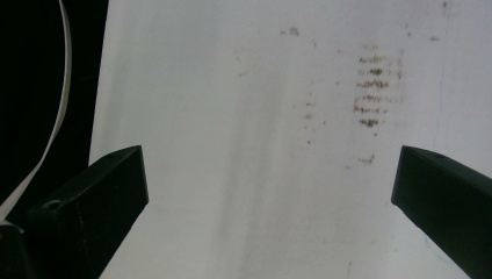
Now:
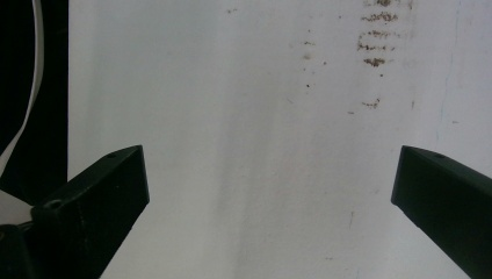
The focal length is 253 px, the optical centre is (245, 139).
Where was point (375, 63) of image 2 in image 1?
[369, 123]
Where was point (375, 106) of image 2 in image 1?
[370, 162]
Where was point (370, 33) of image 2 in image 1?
[365, 97]
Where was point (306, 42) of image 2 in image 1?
[308, 103]
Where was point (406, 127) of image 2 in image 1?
hidden
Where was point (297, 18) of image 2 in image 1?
[300, 82]
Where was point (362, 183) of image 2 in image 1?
[359, 234]
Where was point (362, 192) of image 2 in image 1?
[359, 243]
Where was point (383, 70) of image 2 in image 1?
[377, 130]
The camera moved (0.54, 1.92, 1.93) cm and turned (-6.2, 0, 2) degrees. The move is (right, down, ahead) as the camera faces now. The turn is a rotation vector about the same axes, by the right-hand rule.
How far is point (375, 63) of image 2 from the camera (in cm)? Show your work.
Match in image 1: (369, 123)
Lens distortion: small
With the camera's turn undone = (369, 123) rotated by (6.2, 0, -2) degrees = (370, 91)
Shift in y = 91 - 63 = 28 px
Pixels from centre = 91 - 139 = -48 px
Depth = (focal length * move down - pixels from centre * move ahead) / shift = (253 * 1.92 - (-48) * 1.93) / 28 = (485.76 - (-92.64)) / 28 = 578.4 / 28 = 20.7 cm
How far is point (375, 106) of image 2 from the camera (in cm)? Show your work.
Match in image 1: (370, 162)
Lens distortion: small
With the camera's turn undone = (370, 162) rotated by (6.2, 0, -2) degrees = (370, 130)
Shift in y = 130 - 106 = 24 px
Pixels from centre = 130 - 139 = -9 px
Depth = (focal length * move down - pixels from centre * move ahead) / shift = (253 * 1.92 - (-9) * 1.93) / 24 = (485.76 - (-17.37)) / 24 = 503.13 / 24 = 21.0 cm
